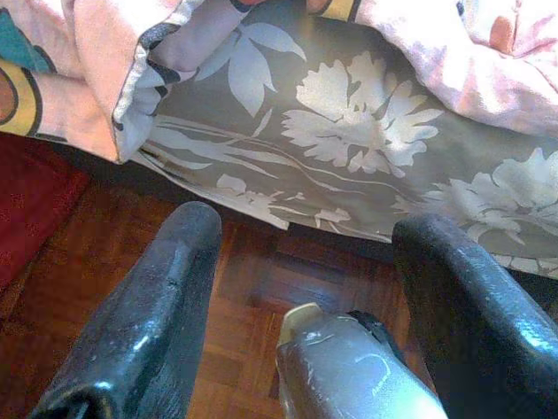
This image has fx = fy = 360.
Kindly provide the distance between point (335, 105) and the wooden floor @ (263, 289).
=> 41.9 cm
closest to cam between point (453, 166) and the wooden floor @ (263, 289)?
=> Point (453, 166)
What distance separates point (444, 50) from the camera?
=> 20.1 cm
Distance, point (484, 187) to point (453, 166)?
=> 3.6 cm
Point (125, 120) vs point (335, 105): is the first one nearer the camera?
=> Yes
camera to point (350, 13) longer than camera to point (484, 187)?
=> No
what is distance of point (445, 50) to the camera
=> 20.2 cm
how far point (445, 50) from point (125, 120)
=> 18.4 cm
